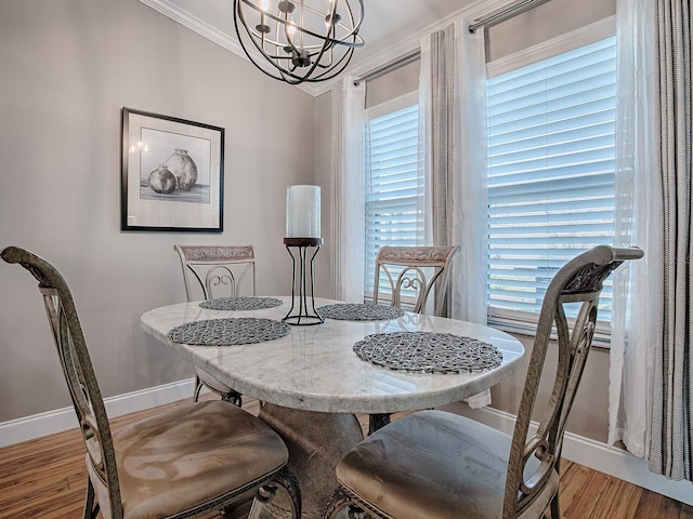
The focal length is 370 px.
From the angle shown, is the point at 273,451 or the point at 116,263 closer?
the point at 273,451

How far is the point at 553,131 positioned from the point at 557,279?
1762 mm

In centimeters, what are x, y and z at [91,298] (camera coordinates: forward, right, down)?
(233, -163, 25)

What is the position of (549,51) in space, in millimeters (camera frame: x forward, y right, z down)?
(1994, 1106, -1135)

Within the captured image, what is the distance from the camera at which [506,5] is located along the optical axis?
2.13m

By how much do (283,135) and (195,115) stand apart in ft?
2.59

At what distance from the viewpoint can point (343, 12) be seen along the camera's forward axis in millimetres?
2531

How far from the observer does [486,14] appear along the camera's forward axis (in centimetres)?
221

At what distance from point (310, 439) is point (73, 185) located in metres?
2.14

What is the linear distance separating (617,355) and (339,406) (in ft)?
5.23

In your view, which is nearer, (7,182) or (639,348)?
(639,348)

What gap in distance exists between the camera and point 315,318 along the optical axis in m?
1.45

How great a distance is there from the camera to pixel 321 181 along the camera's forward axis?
3.51 meters

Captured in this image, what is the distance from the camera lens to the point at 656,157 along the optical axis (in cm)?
158

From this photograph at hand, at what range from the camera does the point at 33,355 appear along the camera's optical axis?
7.00 feet

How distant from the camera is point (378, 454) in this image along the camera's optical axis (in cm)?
97

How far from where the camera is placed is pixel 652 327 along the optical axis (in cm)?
159

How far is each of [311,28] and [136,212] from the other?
1.87 metres

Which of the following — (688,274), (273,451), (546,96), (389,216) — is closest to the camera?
(273,451)

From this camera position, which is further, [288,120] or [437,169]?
[288,120]

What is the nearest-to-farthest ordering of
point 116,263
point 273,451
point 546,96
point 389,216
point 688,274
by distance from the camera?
1. point 273,451
2. point 688,274
3. point 546,96
4. point 116,263
5. point 389,216

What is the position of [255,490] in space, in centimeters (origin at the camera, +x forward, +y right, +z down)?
(107, -27, 68)

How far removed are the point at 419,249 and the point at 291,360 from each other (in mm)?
1149
